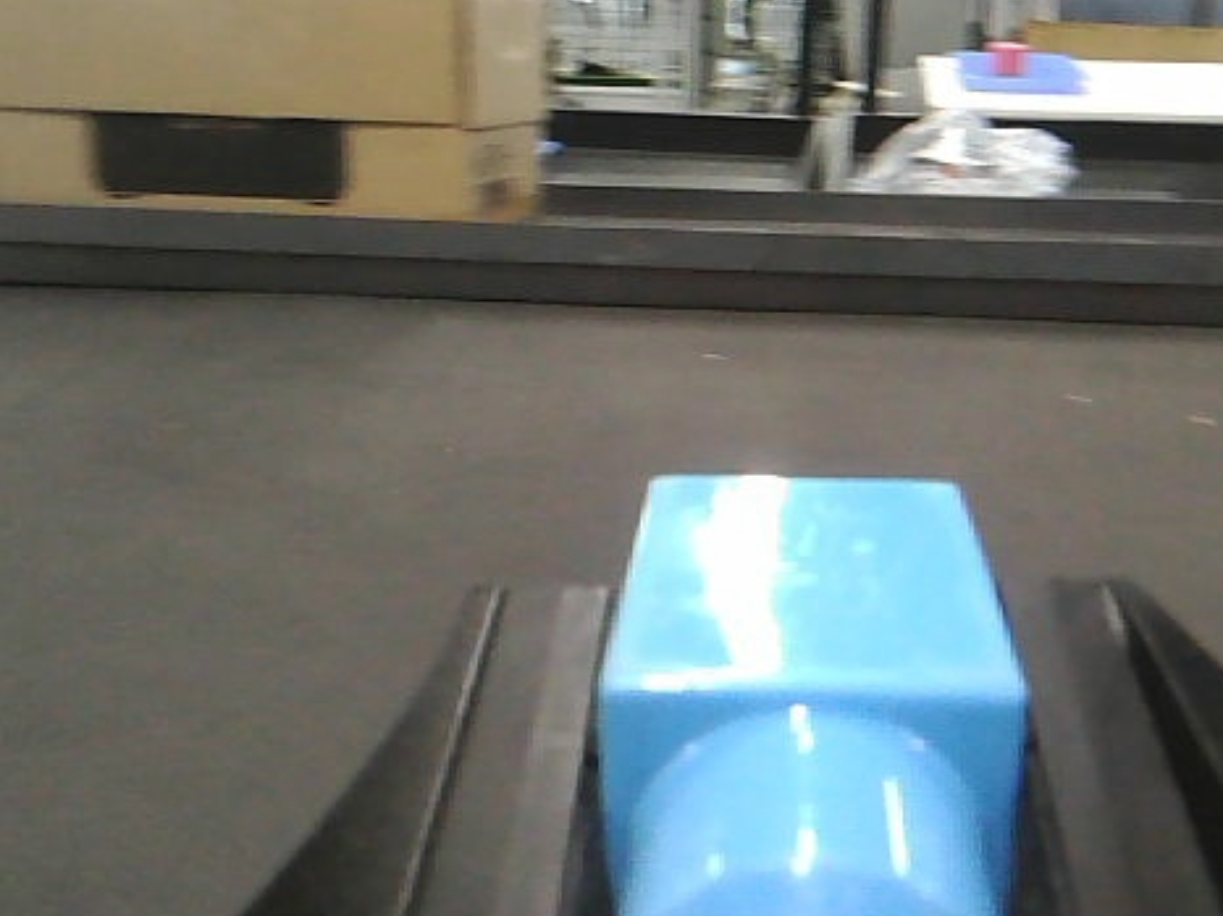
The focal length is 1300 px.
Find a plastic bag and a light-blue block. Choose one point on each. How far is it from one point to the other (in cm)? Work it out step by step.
Plastic bag: at (951, 156), depth ≈ 181.0 cm
Light-blue block: at (812, 683), depth ≈ 9.1 cm
Offset in the image plane ≈ 34.0 cm
Depth offset = 181.0 − 9.1 = 171.9 cm
Straight-line distance = √(offset in the image plane² + depth offset²) = √(34.0² + 171.9²) = 175.2 cm
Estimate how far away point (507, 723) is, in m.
0.09
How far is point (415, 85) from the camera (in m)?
1.14
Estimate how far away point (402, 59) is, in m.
1.13
